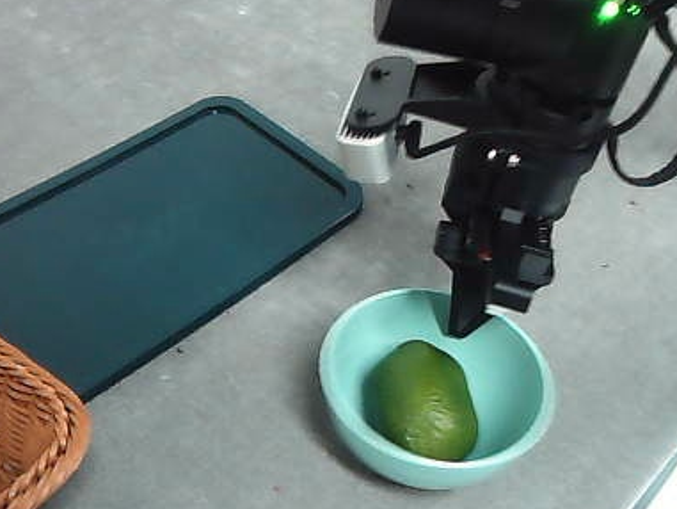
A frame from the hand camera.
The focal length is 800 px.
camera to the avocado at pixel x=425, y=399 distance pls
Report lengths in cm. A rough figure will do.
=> 42 cm
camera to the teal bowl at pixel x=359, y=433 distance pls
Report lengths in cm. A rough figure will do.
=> 41 cm
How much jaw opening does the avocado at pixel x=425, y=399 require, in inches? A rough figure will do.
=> 2 in
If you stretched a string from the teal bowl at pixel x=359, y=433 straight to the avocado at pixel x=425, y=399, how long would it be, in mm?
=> 41 mm
